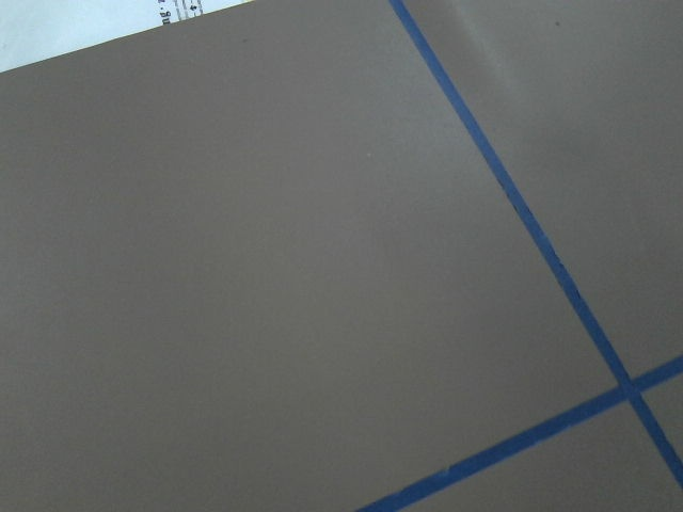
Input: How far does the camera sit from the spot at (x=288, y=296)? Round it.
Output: Depth: 33 cm.
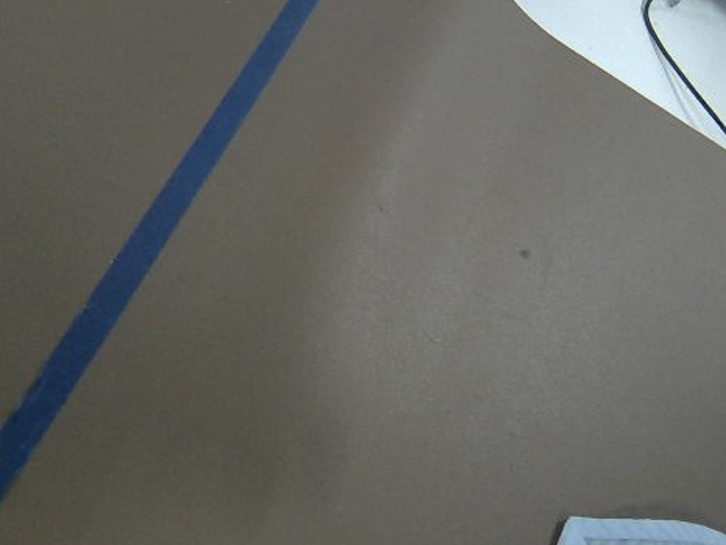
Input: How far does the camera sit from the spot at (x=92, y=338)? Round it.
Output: Depth: 21 cm.
